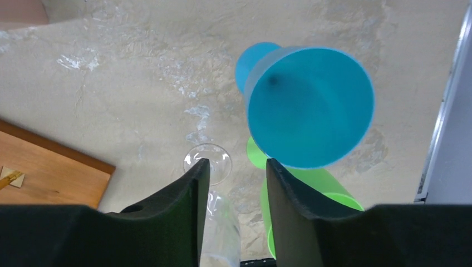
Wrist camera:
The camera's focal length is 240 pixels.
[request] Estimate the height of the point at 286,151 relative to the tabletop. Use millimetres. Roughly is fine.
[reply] Its height is 153 millimeters.
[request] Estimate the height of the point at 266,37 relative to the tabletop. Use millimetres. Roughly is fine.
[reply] It's 0 millimeters up.
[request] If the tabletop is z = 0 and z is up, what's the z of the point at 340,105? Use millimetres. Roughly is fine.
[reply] It's 144 millimeters up.
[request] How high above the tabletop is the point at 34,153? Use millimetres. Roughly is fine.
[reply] It's 21 millimeters up.
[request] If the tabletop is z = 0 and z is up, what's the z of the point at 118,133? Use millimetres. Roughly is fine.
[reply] Its height is 0 millimeters.
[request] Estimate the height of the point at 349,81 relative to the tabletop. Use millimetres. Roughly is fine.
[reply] It's 153 millimeters up.
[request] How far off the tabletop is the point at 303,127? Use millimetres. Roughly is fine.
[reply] It's 131 millimeters up.
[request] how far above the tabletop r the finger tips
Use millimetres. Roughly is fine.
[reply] The drop is 178 millimeters.
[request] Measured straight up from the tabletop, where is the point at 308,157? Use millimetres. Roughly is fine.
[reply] It's 158 millimeters up.
